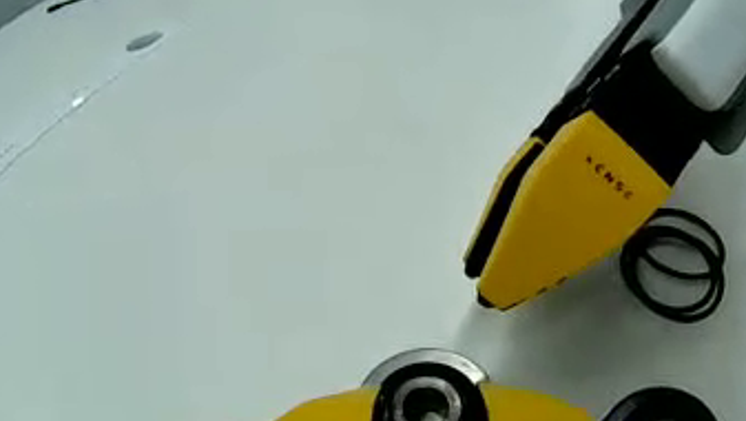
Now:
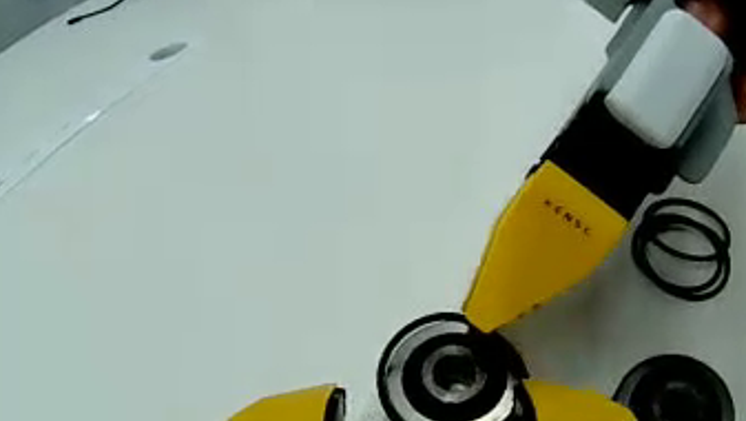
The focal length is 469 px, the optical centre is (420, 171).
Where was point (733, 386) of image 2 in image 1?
[723, 419]
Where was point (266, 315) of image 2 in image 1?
[234, 333]
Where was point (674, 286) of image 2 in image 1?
[664, 307]
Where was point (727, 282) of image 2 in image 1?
[720, 301]
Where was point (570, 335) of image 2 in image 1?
[552, 360]
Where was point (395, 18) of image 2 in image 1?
[377, 7]
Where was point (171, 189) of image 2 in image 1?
[140, 192]
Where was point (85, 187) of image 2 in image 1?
[56, 188]
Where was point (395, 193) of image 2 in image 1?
[370, 200]
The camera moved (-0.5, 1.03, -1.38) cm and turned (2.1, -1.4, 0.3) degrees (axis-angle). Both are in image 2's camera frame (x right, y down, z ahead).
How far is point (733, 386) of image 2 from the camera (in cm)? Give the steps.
In image 1: (723, 419)
Lens distortion: too large to triangulate
Depth by eye ≈ 12.9 cm
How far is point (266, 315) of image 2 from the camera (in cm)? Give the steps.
In image 1: (234, 333)
Lens distortion: too large to triangulate
Depth by eye ≈ 17.4 cm
